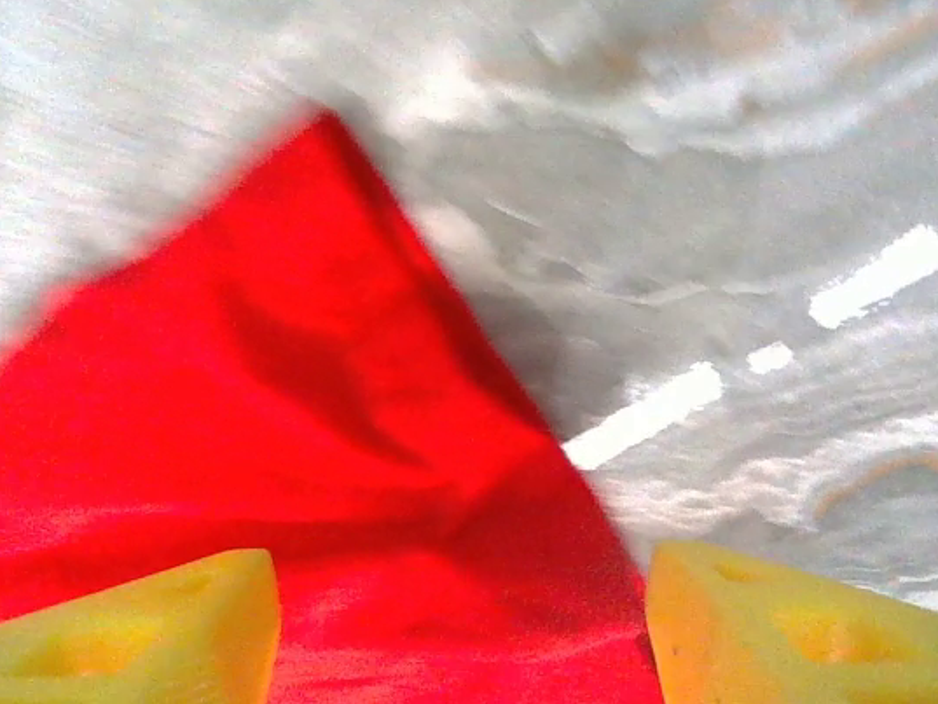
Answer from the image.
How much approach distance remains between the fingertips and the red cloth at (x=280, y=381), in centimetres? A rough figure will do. 6 cm.
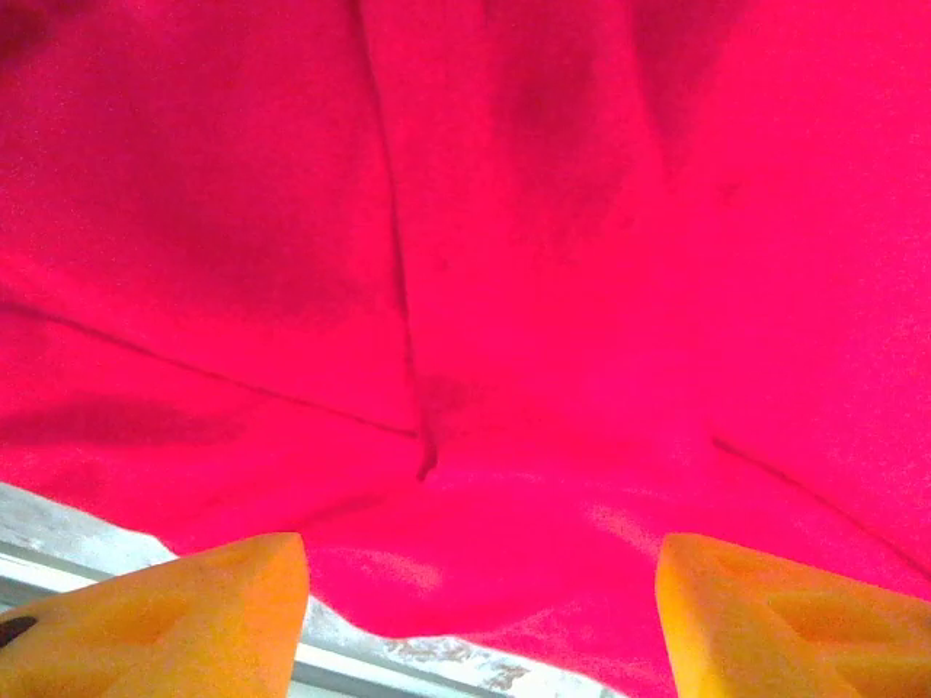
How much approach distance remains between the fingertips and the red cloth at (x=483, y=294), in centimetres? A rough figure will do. 6 cm.
